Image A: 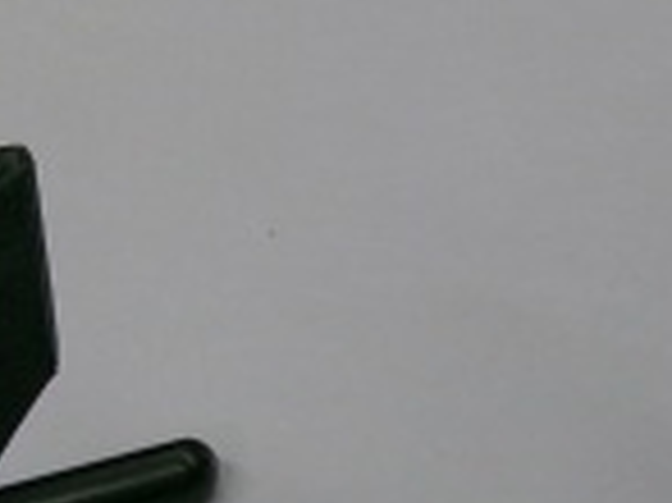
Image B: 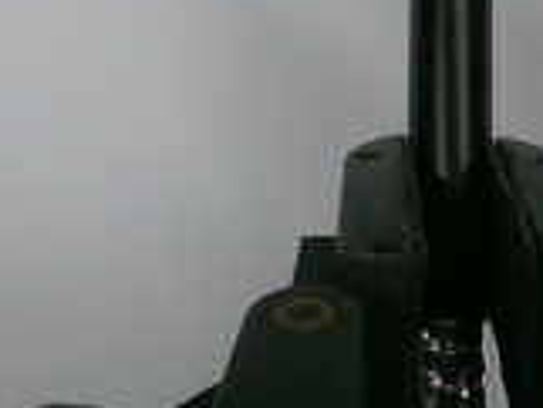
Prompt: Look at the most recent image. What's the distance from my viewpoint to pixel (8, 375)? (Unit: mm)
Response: 171

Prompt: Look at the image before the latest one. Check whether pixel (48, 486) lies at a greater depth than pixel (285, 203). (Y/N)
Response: N

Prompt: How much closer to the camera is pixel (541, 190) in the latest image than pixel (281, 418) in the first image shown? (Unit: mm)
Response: 115

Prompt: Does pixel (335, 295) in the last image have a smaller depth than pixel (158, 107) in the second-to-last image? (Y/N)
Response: Y

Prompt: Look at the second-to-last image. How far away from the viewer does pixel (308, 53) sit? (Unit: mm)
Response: 301

